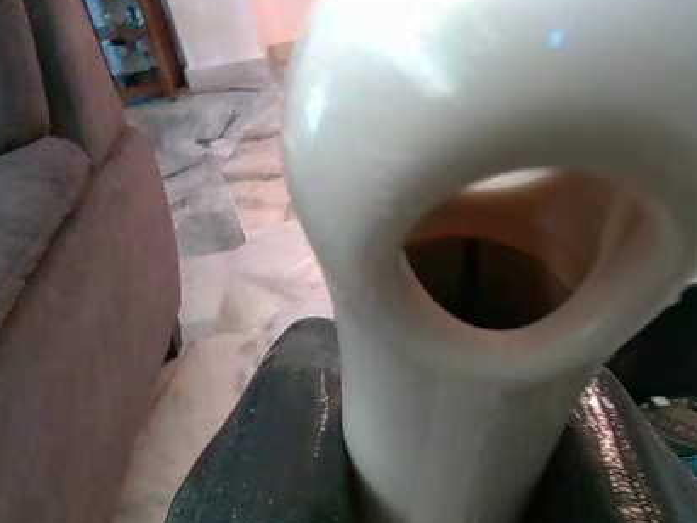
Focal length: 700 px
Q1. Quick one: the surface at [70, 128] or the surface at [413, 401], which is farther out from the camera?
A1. the surface at [70, 128]

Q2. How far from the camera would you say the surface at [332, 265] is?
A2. 5.9 cm

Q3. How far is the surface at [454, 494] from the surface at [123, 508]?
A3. 104.5 cm

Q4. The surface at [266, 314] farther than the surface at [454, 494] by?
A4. 128.5 cm

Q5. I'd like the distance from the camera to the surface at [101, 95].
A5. 103.0 cm

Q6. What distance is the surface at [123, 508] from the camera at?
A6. 99.4 cm

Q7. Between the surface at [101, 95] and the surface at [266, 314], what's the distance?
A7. 50.9 cm

